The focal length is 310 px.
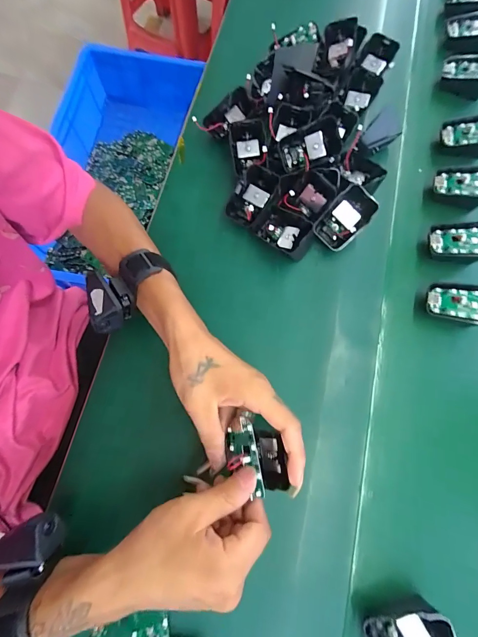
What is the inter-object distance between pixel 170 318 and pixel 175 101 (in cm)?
88.6

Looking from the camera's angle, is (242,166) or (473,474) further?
(473,474)

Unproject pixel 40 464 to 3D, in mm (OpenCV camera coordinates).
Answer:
(-245, 180, 377)

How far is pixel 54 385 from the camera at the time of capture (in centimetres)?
38.6

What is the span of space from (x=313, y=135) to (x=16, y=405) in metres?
0.476

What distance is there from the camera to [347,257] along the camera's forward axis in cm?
38.2

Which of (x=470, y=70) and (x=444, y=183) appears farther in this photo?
(x=470, y=70)

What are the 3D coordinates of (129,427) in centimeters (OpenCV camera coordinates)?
(-12.1, 12.2, 34.0)

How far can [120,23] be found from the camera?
5.150ft

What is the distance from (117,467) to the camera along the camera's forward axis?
12.60 inches

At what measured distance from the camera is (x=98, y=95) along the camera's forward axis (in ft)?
2.894

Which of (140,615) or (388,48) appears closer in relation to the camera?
(140,615)

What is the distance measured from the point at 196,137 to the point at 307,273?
9.26 inches

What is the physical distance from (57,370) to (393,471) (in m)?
0.675

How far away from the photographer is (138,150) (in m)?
0.844

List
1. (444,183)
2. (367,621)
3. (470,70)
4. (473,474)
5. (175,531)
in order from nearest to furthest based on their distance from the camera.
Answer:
(175,531), (367,621), (444,183), (470,70), (473,474)

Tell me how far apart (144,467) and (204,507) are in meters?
0.120

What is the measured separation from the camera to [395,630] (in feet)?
0.877

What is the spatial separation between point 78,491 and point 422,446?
65.5cm

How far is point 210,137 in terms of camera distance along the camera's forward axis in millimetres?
404

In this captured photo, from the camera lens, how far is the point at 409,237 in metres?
0.405

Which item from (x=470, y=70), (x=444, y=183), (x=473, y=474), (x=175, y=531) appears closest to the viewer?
(x=175, y=531)

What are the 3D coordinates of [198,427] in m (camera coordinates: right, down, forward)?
(-0.034, 0.091, 0.257)
